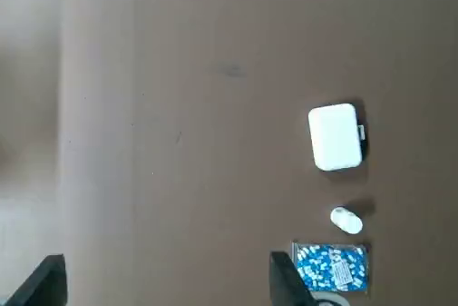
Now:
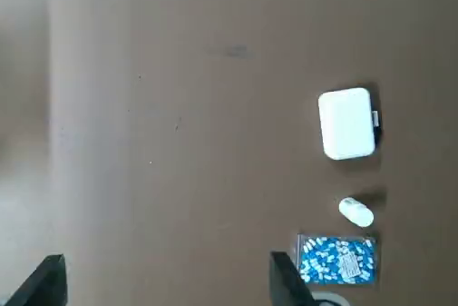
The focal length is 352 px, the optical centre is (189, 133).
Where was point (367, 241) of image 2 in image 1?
[358, 249]
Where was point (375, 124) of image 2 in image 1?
[362, 138]
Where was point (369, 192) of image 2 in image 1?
[358, 202]
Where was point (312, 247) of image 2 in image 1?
[306, 255]
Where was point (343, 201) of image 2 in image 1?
[334, 210]
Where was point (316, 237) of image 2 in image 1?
[309, 245]
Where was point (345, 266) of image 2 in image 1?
[338, 273]
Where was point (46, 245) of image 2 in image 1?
[51, 249]
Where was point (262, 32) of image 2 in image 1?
[255, 53]
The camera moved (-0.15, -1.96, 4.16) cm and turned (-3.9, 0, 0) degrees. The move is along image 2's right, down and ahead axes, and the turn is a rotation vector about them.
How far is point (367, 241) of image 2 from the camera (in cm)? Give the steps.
In image 1: (358, 249)
Lens distortion: small
Without the rotation = (358, 249) rotated by (3.9, 0, 0) degrees = (355, 223)
Parallax in y = 223 - 241 = -18 px
Pixels from centre = 223 - 133 = 90 px
Depth = (focal length * move down - pixels from centre * move ahead) / parallax = (352 * (-1.96) - 90 * 4.16) / (-18) = (-689.92 - 374.4) / (-18) = -1064.32 / (-18) = 59.1 cm
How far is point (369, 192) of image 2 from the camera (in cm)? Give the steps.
In image 1: (358, 202)
Lens distortion: small
Without the rotation = (358, 202) rotated by (3.9, 0, 0) degrees = (356, 177)
Parallax in y = 177 - 192 = -15 px
Pixels from centre = 177 - 133 = 44 px
Depth = (focal length * move down - pixels from centre * move ahead) / parallax = (352 * (-1.96) - 44 * 4.16) / (-15) = (-689.92 - 183.04) / (-15) = -872.96 / (-15) = 58.2 cm
